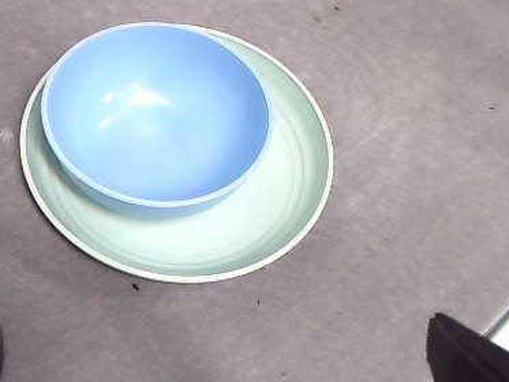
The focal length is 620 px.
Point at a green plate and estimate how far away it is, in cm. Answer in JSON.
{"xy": [232, 239], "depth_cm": 39.4}
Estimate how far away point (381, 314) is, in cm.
38.2
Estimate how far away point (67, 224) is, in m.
0.373
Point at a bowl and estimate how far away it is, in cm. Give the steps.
Location: (157, 116)
Edge pixels: (41, 120), (269, 120)
Span in pixels = 269 − 41 = 228 px
Real span ≈ 14.3 cm
Distance = focal length × real span ÷ span in pixels = 620 × 14.3 ÷ 228 = 38.9 cm
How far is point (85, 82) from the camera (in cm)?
40.3
